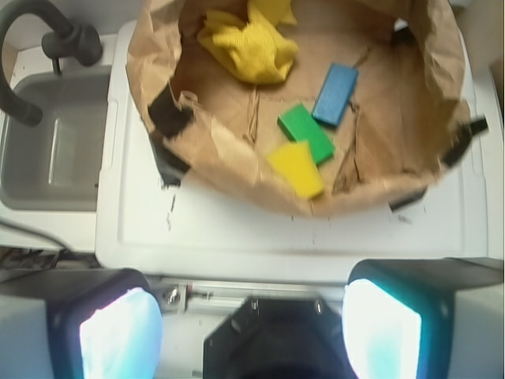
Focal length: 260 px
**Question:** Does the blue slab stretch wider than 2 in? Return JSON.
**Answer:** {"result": false}

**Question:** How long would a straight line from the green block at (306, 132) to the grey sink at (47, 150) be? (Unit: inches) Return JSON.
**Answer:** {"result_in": 12.2}

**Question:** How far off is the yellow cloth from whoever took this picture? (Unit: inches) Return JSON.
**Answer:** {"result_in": 9.5}

